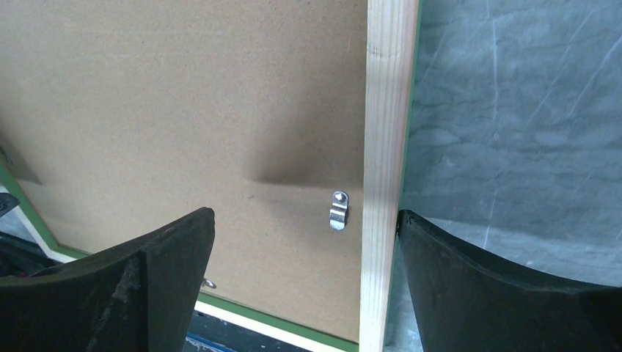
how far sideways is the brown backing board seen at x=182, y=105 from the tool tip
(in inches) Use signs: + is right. -2.5
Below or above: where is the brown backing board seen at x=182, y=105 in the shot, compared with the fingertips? Above.
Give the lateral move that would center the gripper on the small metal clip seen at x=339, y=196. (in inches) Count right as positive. +0.7
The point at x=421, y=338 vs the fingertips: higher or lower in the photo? Lower.
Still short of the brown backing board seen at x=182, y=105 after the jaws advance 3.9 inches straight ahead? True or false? False.
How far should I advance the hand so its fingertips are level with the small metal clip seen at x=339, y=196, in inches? 0.4
